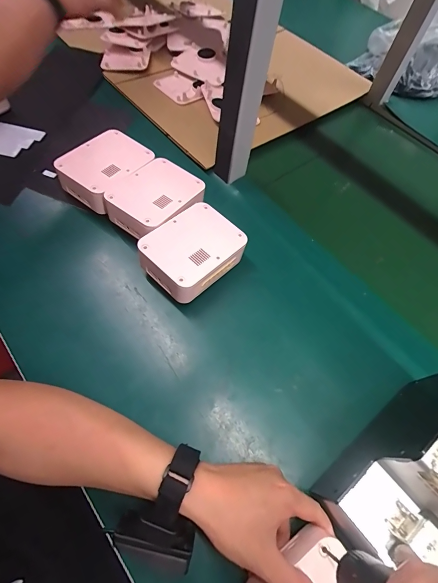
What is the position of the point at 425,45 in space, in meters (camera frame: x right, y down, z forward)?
(0.470, -0.561, 0.720)

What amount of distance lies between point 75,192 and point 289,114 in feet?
1.549

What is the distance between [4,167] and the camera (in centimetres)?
53.8

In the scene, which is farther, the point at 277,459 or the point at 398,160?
the point at 398,160

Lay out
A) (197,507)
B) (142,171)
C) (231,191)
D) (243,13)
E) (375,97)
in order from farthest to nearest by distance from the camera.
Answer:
(375,97), (231,191), (142,171), (243,13), (197,507)

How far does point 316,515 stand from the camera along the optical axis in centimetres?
30.2

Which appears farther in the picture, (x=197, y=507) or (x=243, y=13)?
(x=243, y=13)

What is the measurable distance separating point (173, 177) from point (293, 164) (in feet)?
0.838

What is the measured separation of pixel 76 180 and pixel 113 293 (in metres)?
0.170

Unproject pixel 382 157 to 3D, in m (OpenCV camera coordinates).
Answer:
(0.380, -0.311, 0.735)

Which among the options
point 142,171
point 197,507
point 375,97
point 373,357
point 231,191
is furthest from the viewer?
point 375,97

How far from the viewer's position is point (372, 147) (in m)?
0.728

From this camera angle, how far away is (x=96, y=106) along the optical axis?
63.1cm

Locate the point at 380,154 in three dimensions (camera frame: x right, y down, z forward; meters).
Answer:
(0.375, -0.317, 0.733)

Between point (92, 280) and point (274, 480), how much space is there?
352mm

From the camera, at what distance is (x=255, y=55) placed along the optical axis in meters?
0.374

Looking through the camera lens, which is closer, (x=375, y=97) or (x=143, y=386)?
(x=143, y=386)

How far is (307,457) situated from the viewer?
36.2 cm

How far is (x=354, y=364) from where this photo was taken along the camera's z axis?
16.53 inches

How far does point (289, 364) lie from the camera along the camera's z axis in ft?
1.342

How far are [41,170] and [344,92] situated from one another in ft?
2.322

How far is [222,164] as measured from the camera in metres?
0.522

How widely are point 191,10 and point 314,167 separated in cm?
54.0
